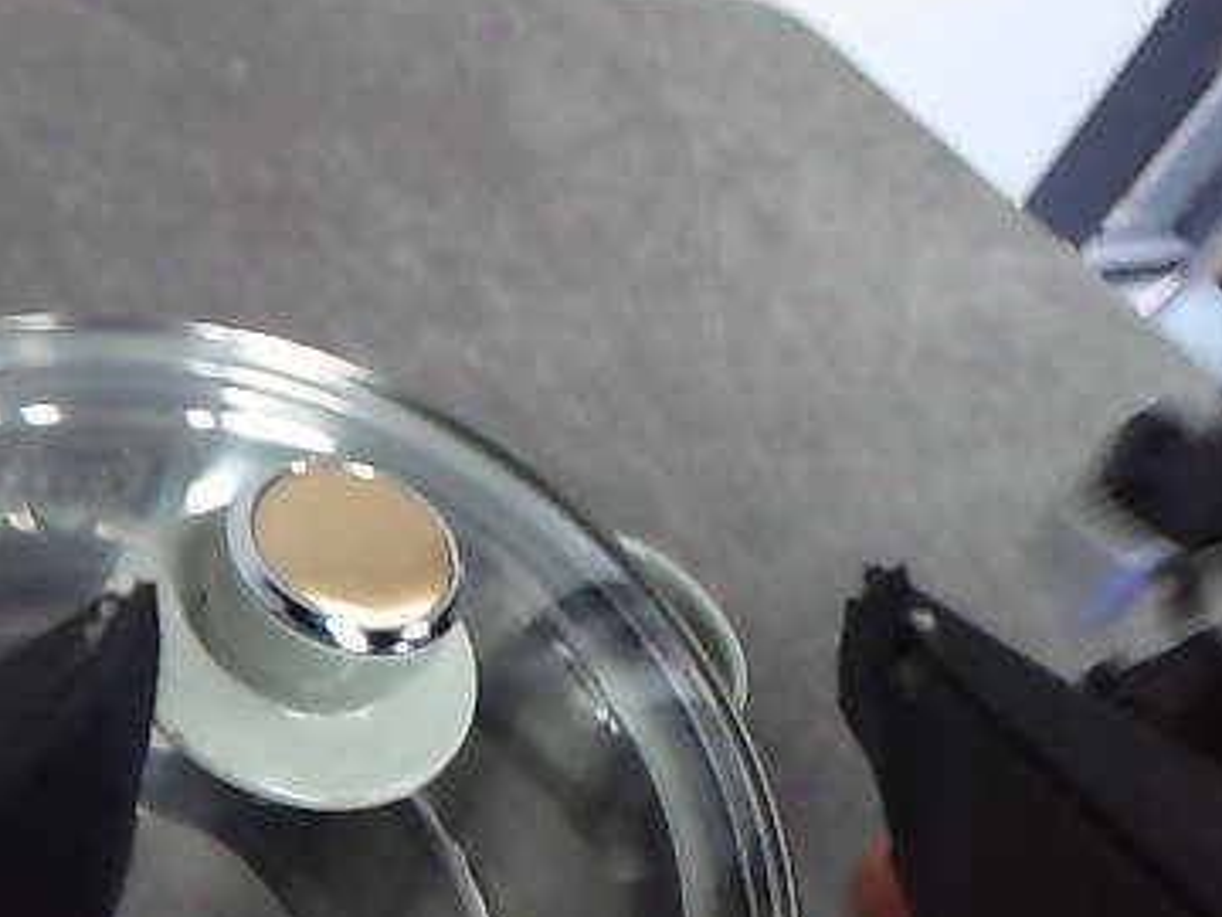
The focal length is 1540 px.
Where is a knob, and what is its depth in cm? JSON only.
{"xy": [347, 558], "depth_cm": 27.5}
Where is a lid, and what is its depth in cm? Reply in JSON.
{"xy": [1, 551], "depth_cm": 36.0}
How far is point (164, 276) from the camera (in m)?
0.632
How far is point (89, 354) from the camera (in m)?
0.378
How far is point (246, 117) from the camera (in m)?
0.754
